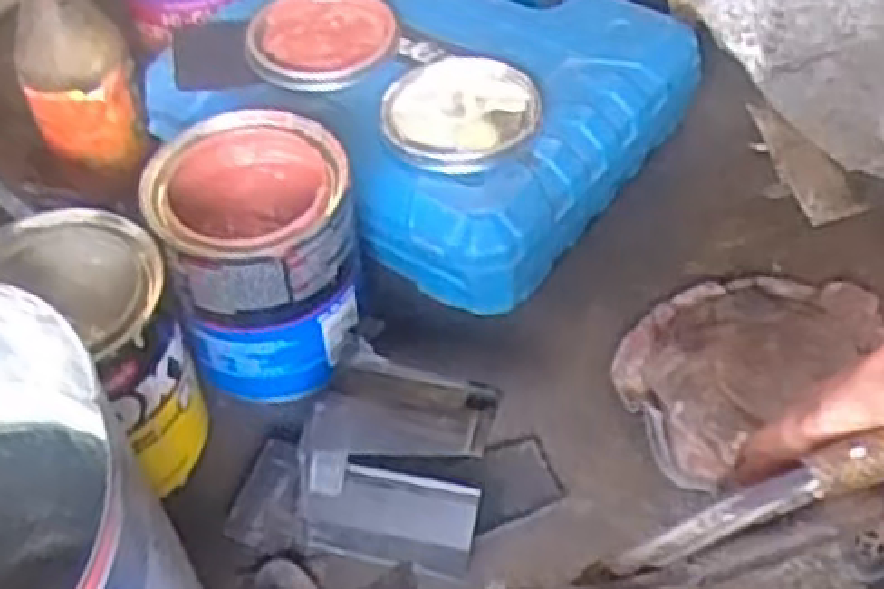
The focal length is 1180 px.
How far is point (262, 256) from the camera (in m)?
0.572
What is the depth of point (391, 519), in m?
0.563
